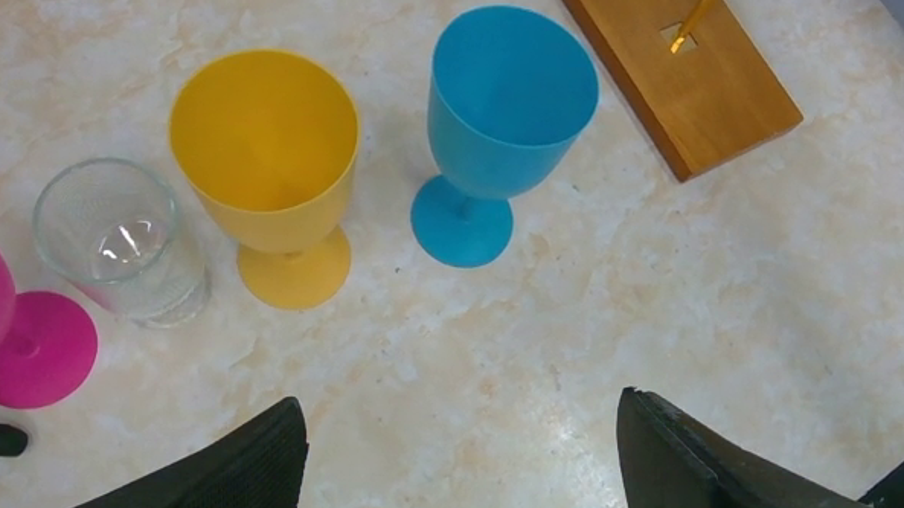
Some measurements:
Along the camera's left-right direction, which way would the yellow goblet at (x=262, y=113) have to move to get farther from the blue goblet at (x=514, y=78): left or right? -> left
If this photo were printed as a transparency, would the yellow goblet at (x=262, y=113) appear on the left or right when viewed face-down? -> right
